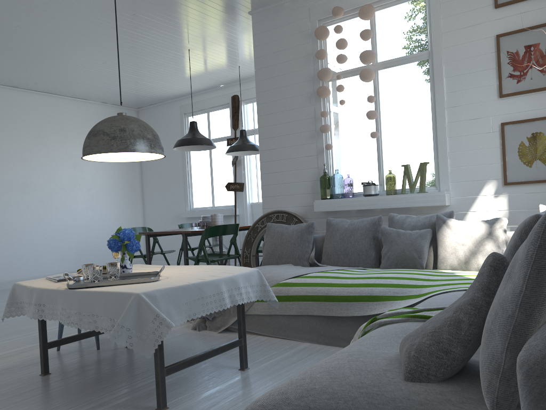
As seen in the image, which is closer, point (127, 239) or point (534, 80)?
point (127, 239)

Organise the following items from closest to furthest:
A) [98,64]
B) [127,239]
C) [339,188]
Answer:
[127,239] → [98,64] → [339,188]

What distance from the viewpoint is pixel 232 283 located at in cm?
325

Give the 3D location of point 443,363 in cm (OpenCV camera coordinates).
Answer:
(56, 49, 154)

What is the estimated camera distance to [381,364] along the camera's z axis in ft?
5.74

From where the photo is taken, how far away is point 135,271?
12.3ft

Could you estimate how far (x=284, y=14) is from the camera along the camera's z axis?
5.76 meters

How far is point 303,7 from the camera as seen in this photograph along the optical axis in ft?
18.4

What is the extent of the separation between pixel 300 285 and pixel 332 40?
2.97 m

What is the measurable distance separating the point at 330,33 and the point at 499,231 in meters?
2.98

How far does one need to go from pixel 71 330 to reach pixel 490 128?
183 inches

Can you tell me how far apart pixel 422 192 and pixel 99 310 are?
3.28 metres

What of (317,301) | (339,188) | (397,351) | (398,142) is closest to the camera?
(397,351)

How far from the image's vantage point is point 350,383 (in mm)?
1628

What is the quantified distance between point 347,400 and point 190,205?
29.2 ft

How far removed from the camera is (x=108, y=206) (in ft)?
33.7

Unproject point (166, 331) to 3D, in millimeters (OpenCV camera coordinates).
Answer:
(-609, 673, 2695)

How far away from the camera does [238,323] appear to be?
341cm

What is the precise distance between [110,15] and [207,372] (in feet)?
15.3

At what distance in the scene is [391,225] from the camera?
4.56m

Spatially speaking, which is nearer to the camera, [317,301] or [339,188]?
[317,301]

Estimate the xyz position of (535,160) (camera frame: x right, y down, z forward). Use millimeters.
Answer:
(2352, -471, 4235)

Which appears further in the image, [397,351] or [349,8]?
[349,8]
